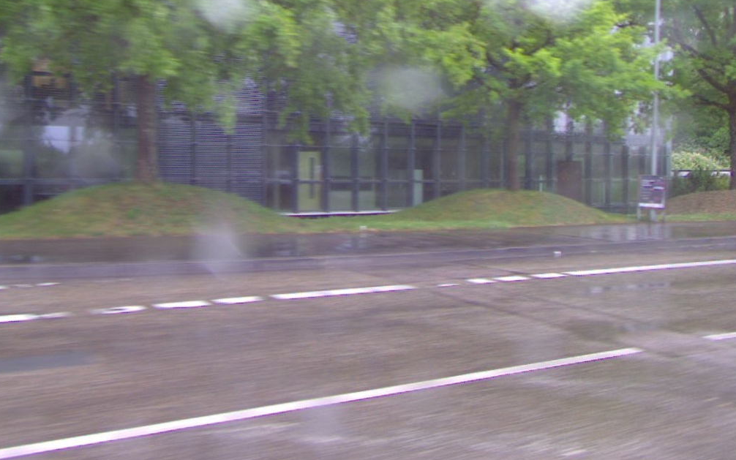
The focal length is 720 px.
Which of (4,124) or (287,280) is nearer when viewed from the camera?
(287,280)

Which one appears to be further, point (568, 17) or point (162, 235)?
point (568, 17)

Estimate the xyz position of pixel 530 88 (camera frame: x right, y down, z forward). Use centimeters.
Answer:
(407, -349, 1870)

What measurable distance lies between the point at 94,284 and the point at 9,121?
1426cm

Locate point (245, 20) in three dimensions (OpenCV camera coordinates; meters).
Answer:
(-1.91, -3.12, 10.88)

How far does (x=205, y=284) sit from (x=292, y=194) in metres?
17.6

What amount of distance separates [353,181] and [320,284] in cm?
1878

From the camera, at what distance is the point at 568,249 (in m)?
14.2

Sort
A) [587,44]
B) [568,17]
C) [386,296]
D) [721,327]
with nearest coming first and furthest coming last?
[721,327], [386,296], [587,44], [568,17]

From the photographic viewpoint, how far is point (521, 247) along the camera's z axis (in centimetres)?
1346

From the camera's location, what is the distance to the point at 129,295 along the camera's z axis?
25.4 ft

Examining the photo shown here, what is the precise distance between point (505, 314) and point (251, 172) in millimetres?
18229

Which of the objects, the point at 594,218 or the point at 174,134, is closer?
the point at 594,218

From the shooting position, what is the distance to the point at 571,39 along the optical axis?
57.7 feet

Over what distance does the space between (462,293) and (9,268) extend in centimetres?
584

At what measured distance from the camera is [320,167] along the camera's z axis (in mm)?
26515

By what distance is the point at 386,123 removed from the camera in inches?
1098

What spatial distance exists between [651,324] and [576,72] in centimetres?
1143

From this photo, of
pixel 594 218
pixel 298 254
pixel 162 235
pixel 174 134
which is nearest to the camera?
pixel 298 254

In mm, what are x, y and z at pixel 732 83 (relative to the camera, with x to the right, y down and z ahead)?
(12923, -5077, 27177)

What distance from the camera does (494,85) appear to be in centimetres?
1933

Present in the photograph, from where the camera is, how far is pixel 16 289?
7852 mm

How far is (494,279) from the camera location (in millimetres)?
9738
